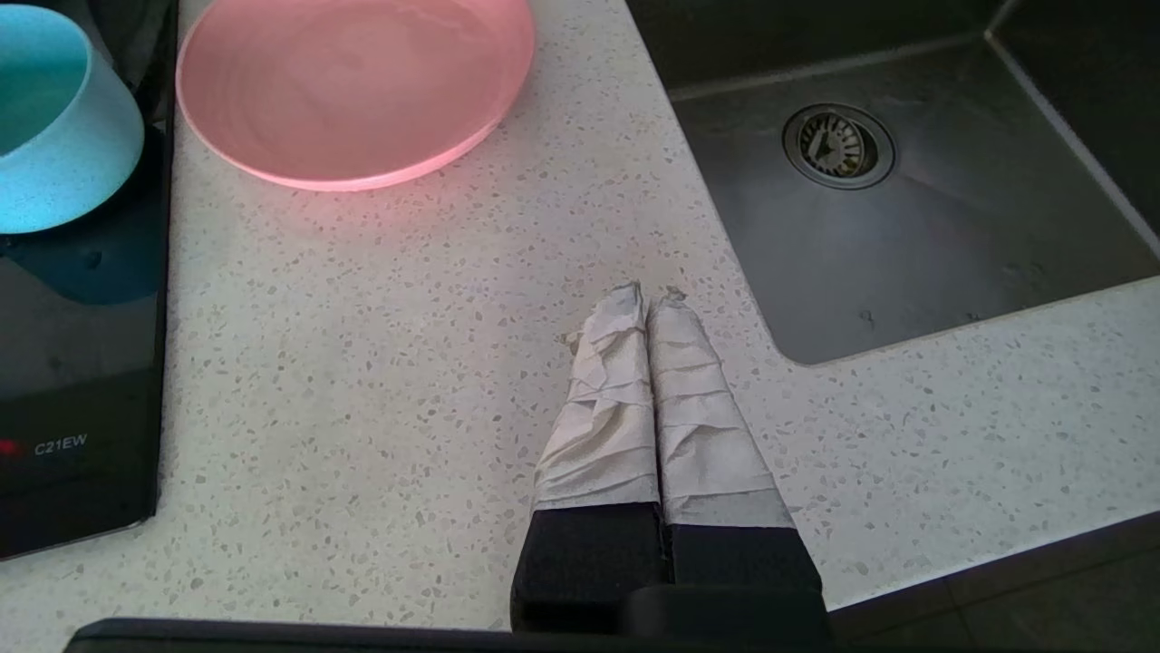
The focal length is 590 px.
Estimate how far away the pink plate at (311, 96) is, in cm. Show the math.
Physical span: about 18.8 cm
Opposite edges: (178, 96), (518, 96)
Apparent span = 518 - 178 = 340 px
Depth = focal length * physical span / apparent span = 590 * 18.8 / 340 = 32.6 cm
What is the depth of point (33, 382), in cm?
27.6
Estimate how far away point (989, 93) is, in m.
0.647
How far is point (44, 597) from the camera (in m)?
0.238
